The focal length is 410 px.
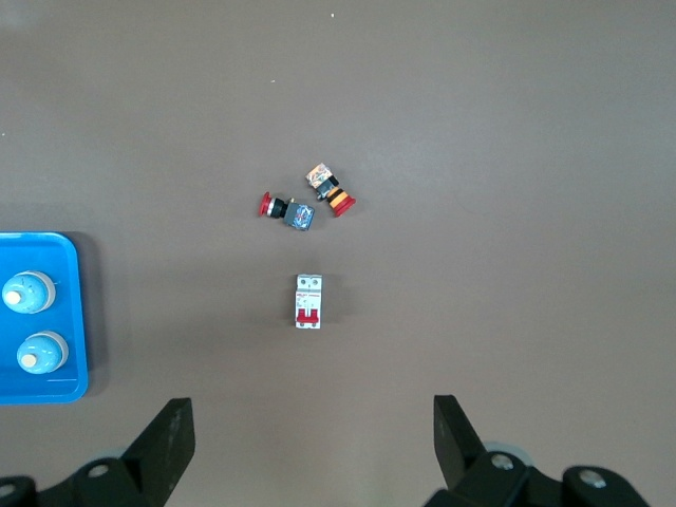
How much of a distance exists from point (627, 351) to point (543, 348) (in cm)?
14.3

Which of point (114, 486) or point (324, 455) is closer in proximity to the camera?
point (114, 486)

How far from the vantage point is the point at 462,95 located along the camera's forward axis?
0.610 meters

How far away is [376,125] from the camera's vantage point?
2.009ft

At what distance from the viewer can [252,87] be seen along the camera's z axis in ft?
1.969

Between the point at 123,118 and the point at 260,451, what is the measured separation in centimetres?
56.5

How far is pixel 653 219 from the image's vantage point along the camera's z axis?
0.642 metres

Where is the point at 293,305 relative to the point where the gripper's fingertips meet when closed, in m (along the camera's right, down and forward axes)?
(-0.063, 0.020, 0.480)

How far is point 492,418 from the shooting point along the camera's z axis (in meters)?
0.678

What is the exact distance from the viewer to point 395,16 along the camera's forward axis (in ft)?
1.946

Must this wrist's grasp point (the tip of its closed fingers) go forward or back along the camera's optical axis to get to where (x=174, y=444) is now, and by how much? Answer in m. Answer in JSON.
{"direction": "back", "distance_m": 0.032}

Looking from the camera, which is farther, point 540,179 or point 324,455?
point 324,455

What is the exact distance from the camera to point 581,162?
0.628 m

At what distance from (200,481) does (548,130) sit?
0.795 meters

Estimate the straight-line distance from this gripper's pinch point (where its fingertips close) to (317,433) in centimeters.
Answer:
56.1

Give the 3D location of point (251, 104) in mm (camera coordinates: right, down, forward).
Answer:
(-131, -224, 603)

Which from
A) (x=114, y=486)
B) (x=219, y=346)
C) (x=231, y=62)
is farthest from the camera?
(x=219, y=346)

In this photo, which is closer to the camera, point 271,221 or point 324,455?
point 271,221

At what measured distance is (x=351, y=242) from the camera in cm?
63.4

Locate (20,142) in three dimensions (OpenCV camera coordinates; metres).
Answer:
(-0.474, -0.168, 0.600)

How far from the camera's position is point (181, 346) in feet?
2.123

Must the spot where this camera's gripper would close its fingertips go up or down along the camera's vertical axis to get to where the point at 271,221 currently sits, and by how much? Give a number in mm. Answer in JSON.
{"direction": "up", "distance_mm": 111}

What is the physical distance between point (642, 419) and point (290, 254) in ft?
2.142

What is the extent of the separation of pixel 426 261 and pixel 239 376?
350 millimetres

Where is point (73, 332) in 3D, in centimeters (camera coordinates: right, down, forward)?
(-41.9, 12.1, 63.6)

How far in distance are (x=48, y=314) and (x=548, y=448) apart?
33.26 inches

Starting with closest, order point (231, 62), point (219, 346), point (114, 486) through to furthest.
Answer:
1. point (114, 486)
2. point (231, 62)
3. point (219, 346)
